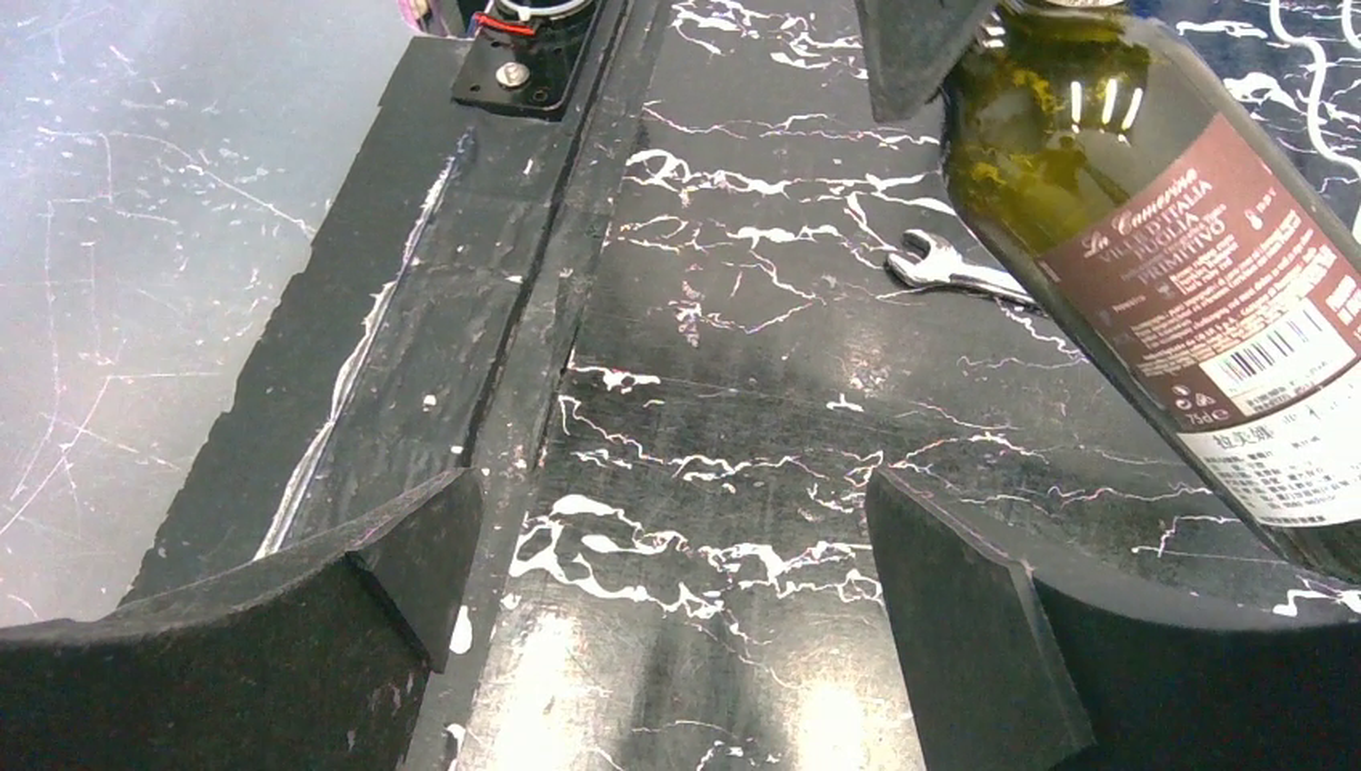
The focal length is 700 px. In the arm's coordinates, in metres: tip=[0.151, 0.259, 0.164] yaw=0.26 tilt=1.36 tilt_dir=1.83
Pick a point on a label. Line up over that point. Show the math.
Label: pixel (1212, 285)
Spot straight below the gripper: (673, 613)
Gap right in the picture ≈ 0.148 m
Gap up in the picture ≈ 0.060 m
Picture right, in the arm's axes = (cos(yaw), sin(yaw)) = (cos(0.26), sin(0.26)) = (0.966, 0.257)
Picture up, in the arm's axes = (-sin(yaw), cos(yaw)) = (-0.257, 0.966)
Move = gap right × picture right + gap up × picture up = 0.148 × (0.966, 0.257) + 0.060 × (-0.257, 0.966) = (0.128, 0.096) m
Target = tip + move = (0.151, 0.259) + (0.128, 0.096) = (0.279, 0.355) m
Length of the move = √(0.128² + 0.096²) = 0.160 m
Lined up before the move (within 0.02 m)? 0.160 ≥ 0.02, so no
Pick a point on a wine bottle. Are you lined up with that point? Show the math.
Wine bottle: pixel (1146, 209)
Spot straight below the gripper: (673, 613)
Gap right in the picture ≈ 0.128 m
Gap up in the picture ≈ 0.076 m
Picture right, in the arm's axes = (cos(yaw), sin(yaw)) = (cos(0.26), sin(0.26)) = (0.966, 0.257)
Picture up, in the arm's axes = (-sin(yaw), cos(yaw)) = (-0.257, 0.966)
Move = gap right × picture right + gap up × picture up = 0.128 × (0.966, 0.257) + 0.076 × (-0.257, 0.966) = (0.104, 0.106) m
Target = tip + move = (0.151, 0.259) + (0.104, 0.106) = (0.255, 0.365) m
Length of the move = √(0.104² + 0.106²) = 0.148 m
Lined up (within 0.02 m)? 0.148 ≥ 0.02, so no
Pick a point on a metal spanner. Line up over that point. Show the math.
Metal spanner: pixel (933, 269)
Spot straight below the gripper: (673, 613)
Gap right in the picture ≈ 0.133 m
Gap up in the picture ≈ 0.164 m
Picture right, in the arm's axes = (cos(yaw), sin(yaw)) = (cos(0.26), sin(0.26)) = (0.966, 0.257)
Picture up, in the arm's axes = (-sin(yaw), cos(yaw)) = (-0.257, 0.966)
Move = gap right × picture right + gap up × picture up = 0.133 × (0.966, 0.257) + 0.164 × (-0.257, 0.966) = (0.086, 0.193) m
Target = tip + move = (0.151, 0.259) + (0.086, 0.193) = (0.237, 0.452) m
Length of the move = √(0.086² + 0.193²) = 0.211 m
Lined up before the move (within 0.02 m)? 0.211 ≥ 0.02, so no
